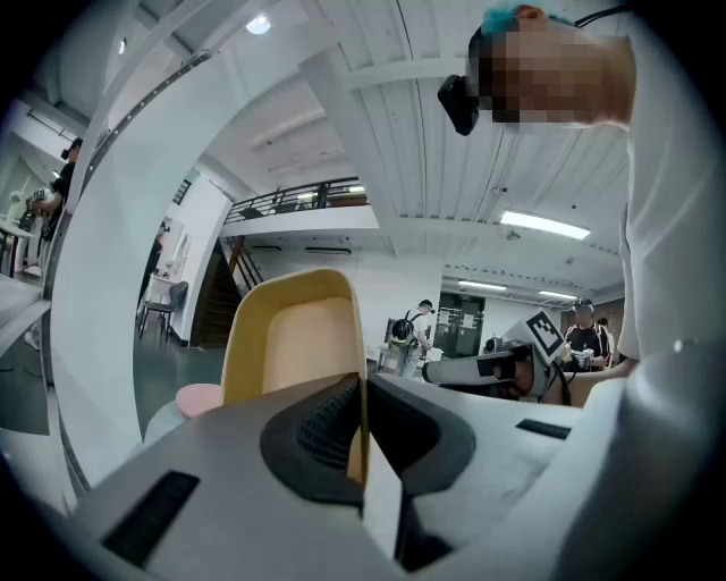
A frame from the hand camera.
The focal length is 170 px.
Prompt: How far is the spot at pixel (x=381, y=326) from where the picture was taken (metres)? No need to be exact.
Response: 3.55 m

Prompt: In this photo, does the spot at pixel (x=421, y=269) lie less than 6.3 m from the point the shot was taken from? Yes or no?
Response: yes

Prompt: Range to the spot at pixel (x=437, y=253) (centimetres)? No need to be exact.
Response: 351 cm

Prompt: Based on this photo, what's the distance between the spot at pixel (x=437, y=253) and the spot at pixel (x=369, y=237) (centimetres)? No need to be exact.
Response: 151 cm

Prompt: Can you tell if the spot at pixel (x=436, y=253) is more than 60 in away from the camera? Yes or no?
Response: yes

